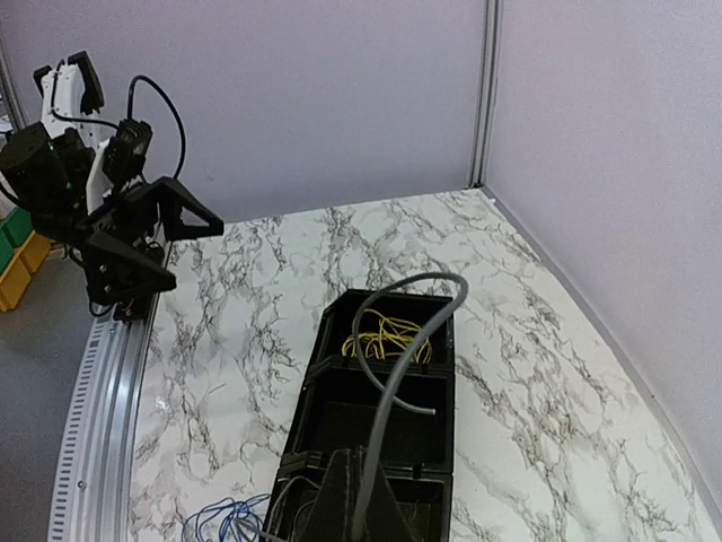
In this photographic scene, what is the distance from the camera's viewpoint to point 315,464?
33.9 centimetres

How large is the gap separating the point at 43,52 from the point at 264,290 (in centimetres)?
67.8

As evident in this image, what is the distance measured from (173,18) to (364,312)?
63.7 centimetres

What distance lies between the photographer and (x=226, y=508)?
368 mm

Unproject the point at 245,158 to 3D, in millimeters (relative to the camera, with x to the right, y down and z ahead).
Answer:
(-229, -235, 796)

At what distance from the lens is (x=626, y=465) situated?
36.4 centimetres

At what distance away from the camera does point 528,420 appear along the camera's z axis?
0.437 metres

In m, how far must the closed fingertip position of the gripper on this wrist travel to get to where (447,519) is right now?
0.273

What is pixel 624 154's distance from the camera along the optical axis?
1.486 ft

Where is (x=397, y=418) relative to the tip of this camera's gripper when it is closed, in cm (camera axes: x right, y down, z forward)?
(5.5, 13.3, 36.0)

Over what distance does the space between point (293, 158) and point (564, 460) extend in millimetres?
748

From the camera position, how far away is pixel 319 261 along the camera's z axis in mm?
695

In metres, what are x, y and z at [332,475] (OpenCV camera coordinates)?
(-0.004, 0.046, 0.078)

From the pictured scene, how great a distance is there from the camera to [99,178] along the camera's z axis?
0.923 feet

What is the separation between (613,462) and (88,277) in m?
0.605

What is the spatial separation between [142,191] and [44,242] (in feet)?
2.303

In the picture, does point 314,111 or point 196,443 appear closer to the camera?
point 196,443

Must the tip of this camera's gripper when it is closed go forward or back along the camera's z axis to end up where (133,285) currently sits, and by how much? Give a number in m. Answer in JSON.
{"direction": "forward", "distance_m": 0.196}

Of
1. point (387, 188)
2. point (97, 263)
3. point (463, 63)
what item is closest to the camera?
point (97, 263)

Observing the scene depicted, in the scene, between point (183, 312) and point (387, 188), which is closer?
point (183, 312)

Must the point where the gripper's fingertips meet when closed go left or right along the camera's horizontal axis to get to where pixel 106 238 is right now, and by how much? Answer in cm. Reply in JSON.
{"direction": "left", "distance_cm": 19.6}

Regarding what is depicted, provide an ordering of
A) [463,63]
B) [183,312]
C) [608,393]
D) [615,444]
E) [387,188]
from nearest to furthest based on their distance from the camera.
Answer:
[615,444], [608,393], [183,312], [463,63], [387,188]

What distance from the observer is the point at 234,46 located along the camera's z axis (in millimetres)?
643

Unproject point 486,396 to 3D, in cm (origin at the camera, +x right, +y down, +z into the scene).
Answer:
(17.6, 16.8, 47.0)

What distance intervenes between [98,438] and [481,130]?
96.3 cm

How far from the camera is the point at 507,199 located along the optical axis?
2.675 ft

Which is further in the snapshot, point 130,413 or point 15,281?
point 15,281
